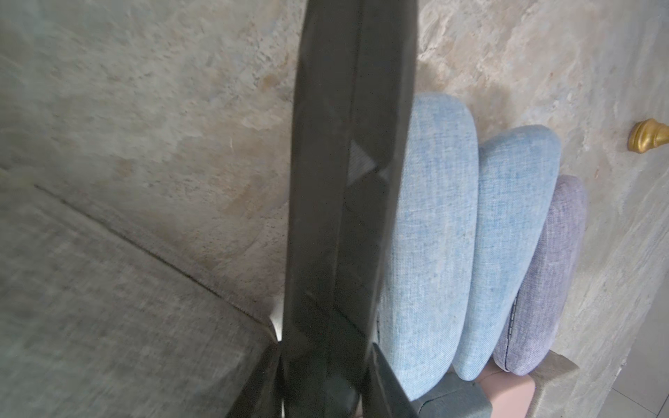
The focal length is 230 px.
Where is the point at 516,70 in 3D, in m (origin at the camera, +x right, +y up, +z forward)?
(0.120, 0.087, 0.145)

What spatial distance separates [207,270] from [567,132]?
0.871ft

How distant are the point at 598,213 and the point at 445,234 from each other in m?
0.244

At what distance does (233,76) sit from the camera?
9.3cm

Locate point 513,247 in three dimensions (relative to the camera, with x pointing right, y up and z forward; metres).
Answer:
(0.098, -0.013, 0.121)

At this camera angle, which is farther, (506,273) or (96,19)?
(506,273)

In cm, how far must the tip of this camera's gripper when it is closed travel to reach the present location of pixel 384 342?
3.6

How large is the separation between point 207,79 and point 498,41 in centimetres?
16.0

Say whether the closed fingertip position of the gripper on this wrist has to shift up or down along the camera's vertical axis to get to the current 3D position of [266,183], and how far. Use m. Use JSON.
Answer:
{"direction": "up", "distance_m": 0.066}

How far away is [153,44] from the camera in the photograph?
0.269ft

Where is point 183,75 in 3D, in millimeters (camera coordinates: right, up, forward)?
(-53, 50, 87)

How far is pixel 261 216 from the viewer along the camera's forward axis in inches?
4.35

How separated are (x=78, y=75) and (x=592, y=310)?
0.491 m

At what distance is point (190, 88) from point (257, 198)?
0.154 feet

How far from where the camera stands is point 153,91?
8.5cm

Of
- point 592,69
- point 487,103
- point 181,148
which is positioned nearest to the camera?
point 181,148

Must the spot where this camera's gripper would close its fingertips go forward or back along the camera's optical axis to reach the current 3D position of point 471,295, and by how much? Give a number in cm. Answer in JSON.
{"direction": "forward", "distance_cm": 3.0}

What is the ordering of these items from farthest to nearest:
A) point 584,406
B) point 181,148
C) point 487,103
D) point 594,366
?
point 584,406 → point 594,366 → point 487,103 → point 181,148

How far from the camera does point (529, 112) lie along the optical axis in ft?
0.521

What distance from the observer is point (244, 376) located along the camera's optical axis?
83 millimetres

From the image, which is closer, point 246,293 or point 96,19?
point 96,19

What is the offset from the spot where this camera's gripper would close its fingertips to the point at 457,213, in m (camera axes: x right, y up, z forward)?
(0.061, 0.053, 0.013)

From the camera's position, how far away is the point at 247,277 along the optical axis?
0.379 feet

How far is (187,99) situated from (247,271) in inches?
2.87

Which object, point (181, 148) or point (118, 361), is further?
point (181, 148)

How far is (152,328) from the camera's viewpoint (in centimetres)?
6.9

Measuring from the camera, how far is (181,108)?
89 mm
